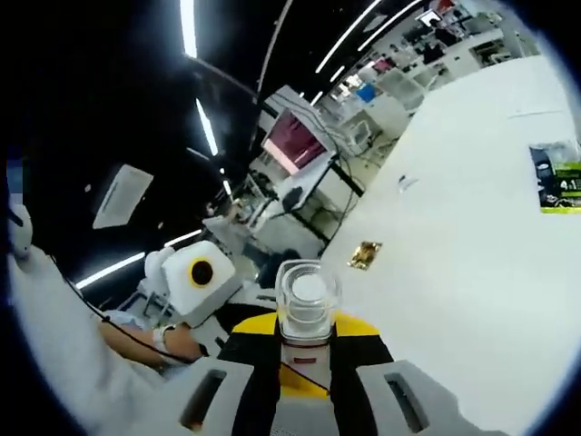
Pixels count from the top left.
[request] Looking at this photo, what's the depth of the surface at column 440, row 180?
(A) 7 inches (B) 3 inches (C) 12 inches (D) 4 inches
[reply] (C)
[request] How far back from the lens is the surface at column 295, row 331?
(A) 5 inches (B) 2 inches (C) 3 inches (D) 1 inch
[reply] (C)
[request] Measure the surface at column 297, row 142 to the surface at column 295, row 331, straight line.
(A) 67 inches (B) 43 inches (C) 105 inches (D) 28 inches
[reply] (D)
[request] How far is the surface at column 271, row 278 to the surface at column 324, row 156?
(A) 84 inches (B) 39 inches
[reply] (B)
